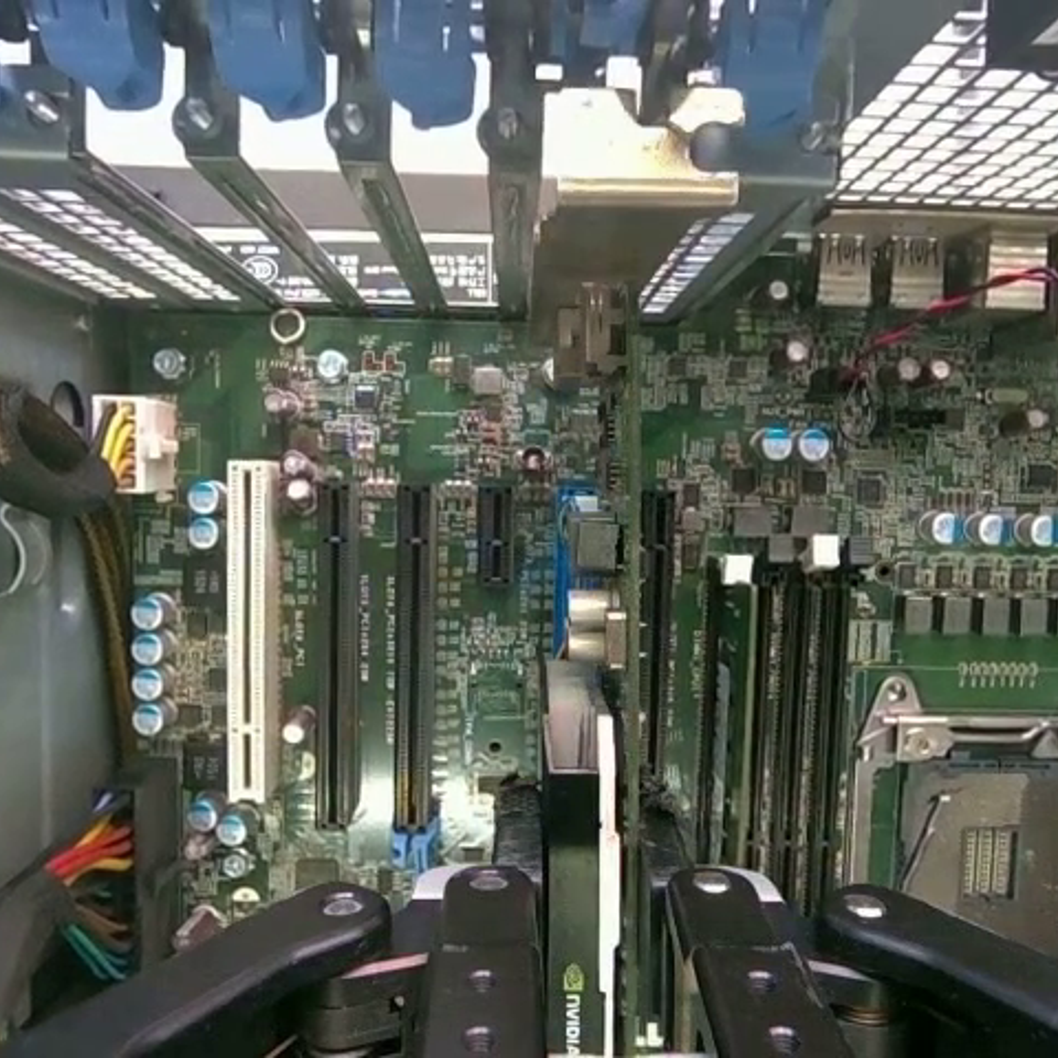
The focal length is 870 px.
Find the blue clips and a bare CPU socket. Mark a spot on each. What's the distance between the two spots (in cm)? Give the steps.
Blue clips: at (426, 45), depth ≈ 10.3 cm
Bare CPU socket: at (986, 816), depth ≈ 23.3 cm
Offset in the image plane ≈ 19.1 cm
Depth offset = 23.3 − 10.3 = 13.0 cm
Distance = √(offset in the image plane² + depth offset²) = √(19.1² + 13.0²) = 23.1 cm
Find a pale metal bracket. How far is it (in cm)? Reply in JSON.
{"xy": [613, 188], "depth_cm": 11.8}
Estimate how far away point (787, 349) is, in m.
0.215
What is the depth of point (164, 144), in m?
0.118
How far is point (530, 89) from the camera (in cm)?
11.4
